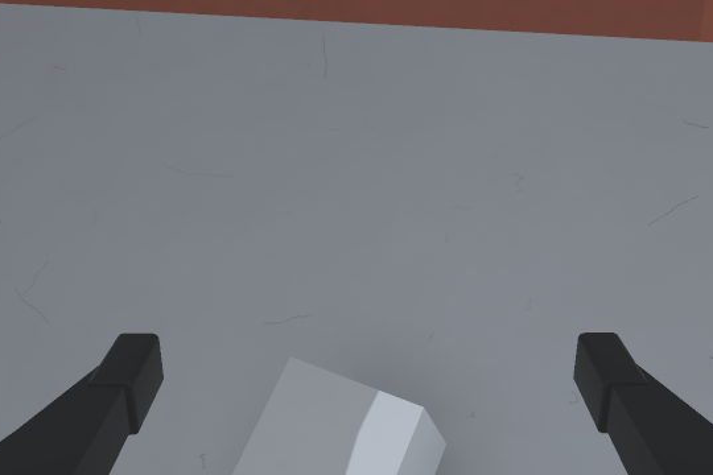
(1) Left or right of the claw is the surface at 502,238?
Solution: right
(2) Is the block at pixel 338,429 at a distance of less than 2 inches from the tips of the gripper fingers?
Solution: yes
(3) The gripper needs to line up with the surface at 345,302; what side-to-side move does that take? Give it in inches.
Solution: 0.4 left
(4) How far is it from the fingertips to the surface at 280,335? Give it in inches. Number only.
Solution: 3.8
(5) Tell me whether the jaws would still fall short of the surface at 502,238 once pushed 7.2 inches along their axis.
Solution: no
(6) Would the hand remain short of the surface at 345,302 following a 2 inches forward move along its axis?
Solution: yes
